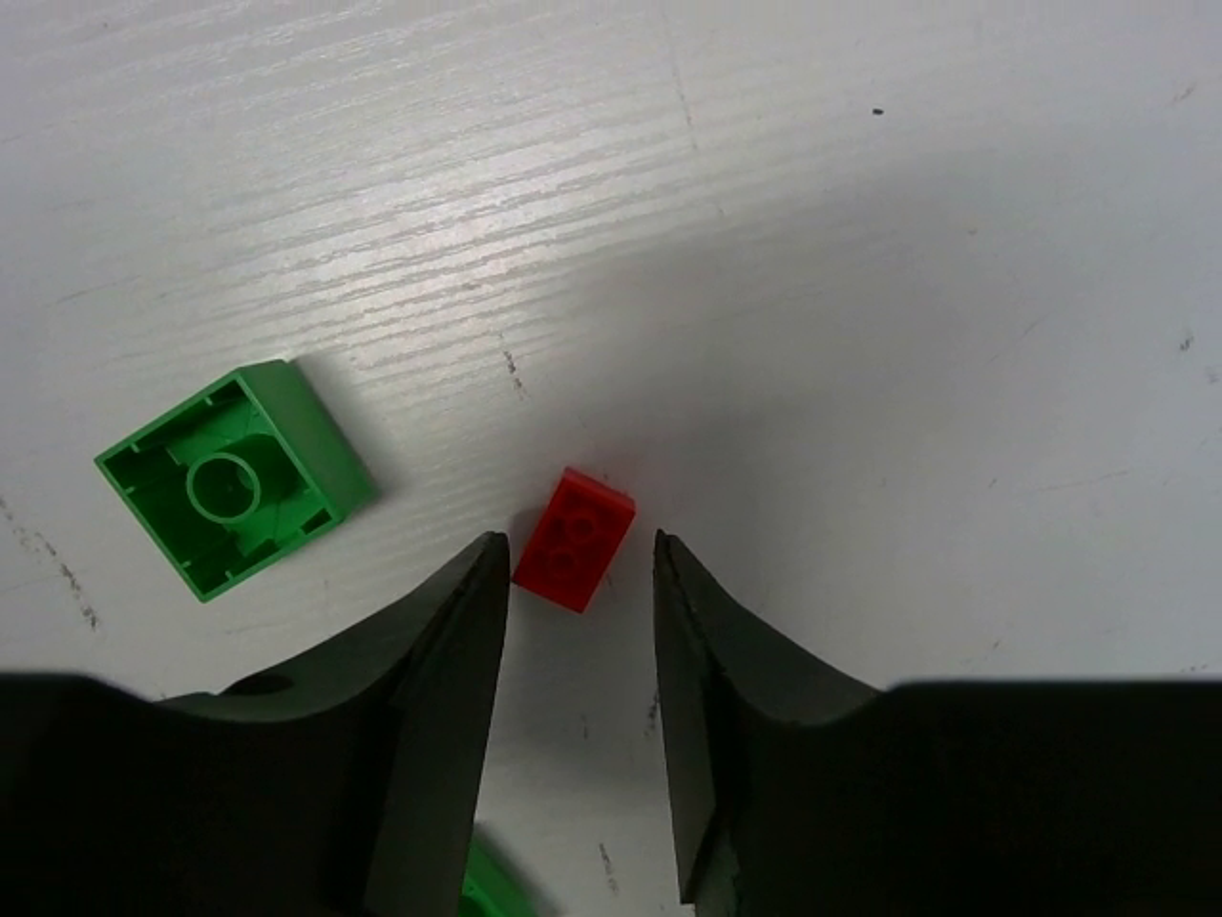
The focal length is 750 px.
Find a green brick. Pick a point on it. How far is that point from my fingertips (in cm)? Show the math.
Where the fingertips would meet: pixel (579, 553), depth ~ 14.9 cm
Green brick: pixel (243, 472), depth ~ 14.3 cm
Forward = object depth - fingertip depth = 14.3 - 14.9 = -0.6 cm
Right of the fingertips ~ -6.4 cm
Down from the fingertips ~ -1.6 cm
Distance = sqrt(forward**2 + right**2 + down**2) = sqrt((-0.6)**2 + (-6.4)**2 + (-1.6)**2) = 6.6 cm
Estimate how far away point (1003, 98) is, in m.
0.14
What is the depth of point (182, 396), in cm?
14.9
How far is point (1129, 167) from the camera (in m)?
0.14
